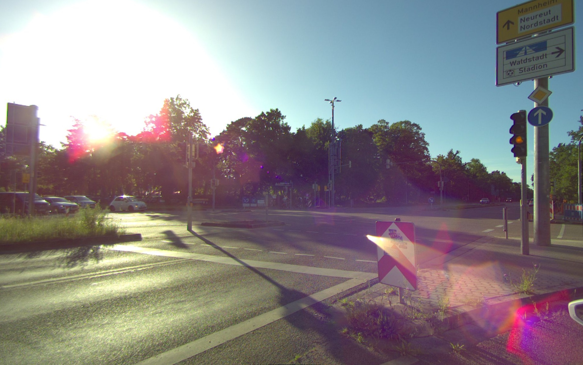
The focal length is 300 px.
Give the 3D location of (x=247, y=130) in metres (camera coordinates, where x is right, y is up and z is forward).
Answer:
(-9.52, 10.69, 60.95)

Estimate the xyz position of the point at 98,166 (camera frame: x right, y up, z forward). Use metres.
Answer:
(-44.58, 3.92, 68.30)

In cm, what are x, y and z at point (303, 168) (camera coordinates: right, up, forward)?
(172, 278, 5427)

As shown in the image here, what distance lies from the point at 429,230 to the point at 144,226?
1093 centimetres

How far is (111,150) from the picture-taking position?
221 feet

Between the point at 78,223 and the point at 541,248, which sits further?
the point at 78,223

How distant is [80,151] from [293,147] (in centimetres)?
5202

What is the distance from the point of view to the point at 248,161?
53.1 metres

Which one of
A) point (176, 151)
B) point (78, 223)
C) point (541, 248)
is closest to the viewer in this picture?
point (541, 248)

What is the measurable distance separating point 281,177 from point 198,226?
44.1m

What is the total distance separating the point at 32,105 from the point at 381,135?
6312 cm

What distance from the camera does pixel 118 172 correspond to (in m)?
67.3

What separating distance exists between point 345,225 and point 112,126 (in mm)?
76052

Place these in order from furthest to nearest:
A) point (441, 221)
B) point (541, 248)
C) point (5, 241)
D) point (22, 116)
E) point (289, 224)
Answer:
point (22, 116) > point (441, 221) > point (289, 224) > point (541, 248) > point (5, 241)

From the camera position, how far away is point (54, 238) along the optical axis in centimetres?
764

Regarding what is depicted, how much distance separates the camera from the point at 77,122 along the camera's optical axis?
2816 inches

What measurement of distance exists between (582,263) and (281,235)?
7.19 m

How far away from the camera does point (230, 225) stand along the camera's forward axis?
12.0 metres

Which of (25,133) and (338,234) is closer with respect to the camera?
(338,234)

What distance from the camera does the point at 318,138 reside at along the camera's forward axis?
6621 cm

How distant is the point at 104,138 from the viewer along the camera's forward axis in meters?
69.2

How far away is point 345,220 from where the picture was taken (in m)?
15.0

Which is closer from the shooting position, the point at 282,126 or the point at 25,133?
the point at 25,133
